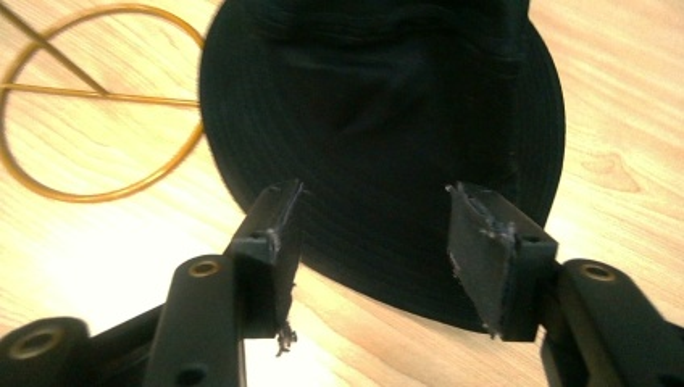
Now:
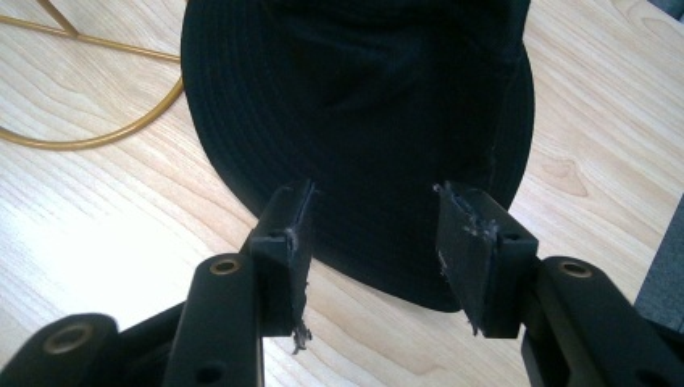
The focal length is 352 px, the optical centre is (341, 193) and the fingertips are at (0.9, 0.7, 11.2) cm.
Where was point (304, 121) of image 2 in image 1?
[319, 146]
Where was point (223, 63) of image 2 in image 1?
[237, 100]
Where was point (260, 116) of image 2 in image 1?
[276, 146]
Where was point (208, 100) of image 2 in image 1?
[227, 138]
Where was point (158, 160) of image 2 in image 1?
[186, 202]
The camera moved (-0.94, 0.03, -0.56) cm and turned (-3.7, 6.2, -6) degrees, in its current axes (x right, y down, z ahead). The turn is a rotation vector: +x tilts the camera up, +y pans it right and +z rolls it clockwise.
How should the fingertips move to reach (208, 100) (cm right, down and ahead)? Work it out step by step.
Same point in image 1: (227, 138)
Lens distortion: small
Without the rotation = (227, 138) rotated by (3.7, -6.2, 6) degrees = (189, 97)
Shift in x = 189 - 208 = -19 px
Pixels from centre = 189 - 341 = -152 px
Depth = (focal length * move right - pixels from centre * move ahead) / shift = (352 * (-0.94) - (-152) * (-0.56)) / (-19) = (-330.88 - 85.12) / (-19) = -416 / (-19) = 21.9 cm
Right of the camera = (x - centre x) * depth / focal length = (208 - 341) * 21.9 / 352 = -8.3 cm
Down from the camera = (y - centre y) * depth / focal length = (100 - 193) * 21.9 / 352 = -5.8 cm
Offset = (right, down, depth) - fingertips = (-8.3, -5.8, 21.9) - (0.9, 0.7, 11.2) = (-9.2, -6.5, 10.7) cm
Between the fingers? no
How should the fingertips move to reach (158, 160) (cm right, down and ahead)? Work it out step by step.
Same point in image 1: (186, 202)
Lens distortion: small
Without the rotation = (186, 202) rotated by (3.7, -6.2, 6) degrees = (139, 160)
Shift in x = 139 - 158 = -19 px
Pixels from centre = 139 - 341 = -202 px
Depth = (focal length * move right - pixels from centre * move ahead) / shift = (352 * (-0.94) - (-202) * (-0.56)) / (-19) = (-330.88 - 113.12) / (-19) = -444 / (-19) = 23.4 cm
Right of the camera = (x - centre x) * depth / focal length = (158 - 341) * 23.4 / 352 = -12.2 cm
Down from the camera = (y - centre y) * depth / focal length = (160 - 193) * 23.4 / 352 = -2.2 cm
Offset = (right, down, depth) - fingertips = (-12.2, -2.2, 23.4) - (0.9, 0.7, 11.2) = (-13.1, -2.9, 12.2) cm
Between the fingers? no
